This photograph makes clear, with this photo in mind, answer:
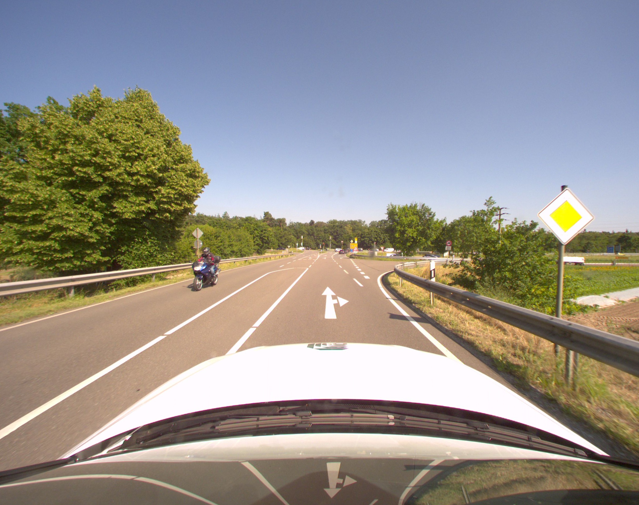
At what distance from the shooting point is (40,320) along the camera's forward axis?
5700 millimetres

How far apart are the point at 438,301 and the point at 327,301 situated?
400cm

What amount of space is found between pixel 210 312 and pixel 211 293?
2848mm

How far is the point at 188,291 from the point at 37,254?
7559mm

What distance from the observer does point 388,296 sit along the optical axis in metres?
8.15

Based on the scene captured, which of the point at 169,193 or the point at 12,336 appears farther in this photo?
the point at 169,193

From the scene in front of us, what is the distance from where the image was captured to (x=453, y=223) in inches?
1895

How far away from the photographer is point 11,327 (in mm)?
5228

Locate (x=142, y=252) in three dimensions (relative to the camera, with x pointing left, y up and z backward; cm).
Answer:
(966, -2, -1356)

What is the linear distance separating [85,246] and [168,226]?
19.4ft

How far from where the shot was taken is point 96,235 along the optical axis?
38.6 feet

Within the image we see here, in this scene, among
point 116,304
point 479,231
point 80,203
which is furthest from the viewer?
point 80,203

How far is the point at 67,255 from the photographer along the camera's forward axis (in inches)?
436

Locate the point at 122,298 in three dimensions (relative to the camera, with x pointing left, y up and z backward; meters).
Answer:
(6.54, -1.51, -8.28)

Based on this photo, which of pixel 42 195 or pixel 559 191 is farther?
pixel 42 195

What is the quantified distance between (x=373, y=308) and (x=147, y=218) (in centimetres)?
1385

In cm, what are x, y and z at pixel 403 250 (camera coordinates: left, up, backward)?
(-1458, 36, -4187)

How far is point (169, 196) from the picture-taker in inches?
496

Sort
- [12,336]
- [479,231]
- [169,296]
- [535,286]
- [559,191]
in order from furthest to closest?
1. [479,231]
2. [535,286]
3. [169,296]
4. [12,336]
5. [559,191]

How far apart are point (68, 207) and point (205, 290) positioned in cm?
704

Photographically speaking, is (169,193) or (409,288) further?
(169,193)

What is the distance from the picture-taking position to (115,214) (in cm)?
1182

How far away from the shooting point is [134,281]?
44.7ft
